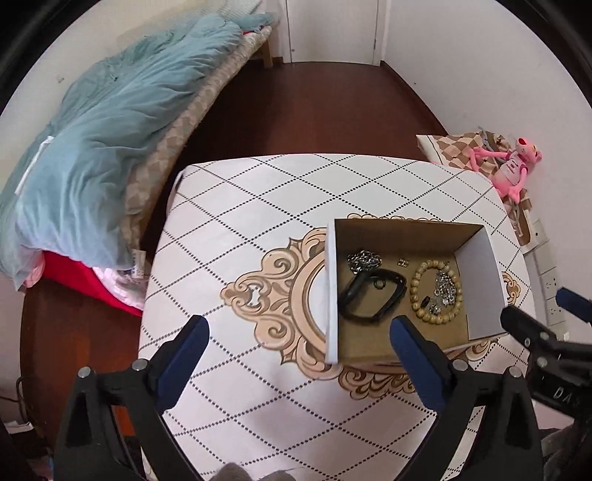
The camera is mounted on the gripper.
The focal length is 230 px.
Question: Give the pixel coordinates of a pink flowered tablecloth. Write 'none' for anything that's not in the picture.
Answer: none

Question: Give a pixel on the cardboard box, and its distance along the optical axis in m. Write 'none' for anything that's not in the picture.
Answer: (332,288), 0.167 meters

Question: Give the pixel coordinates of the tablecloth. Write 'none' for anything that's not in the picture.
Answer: (236,207)

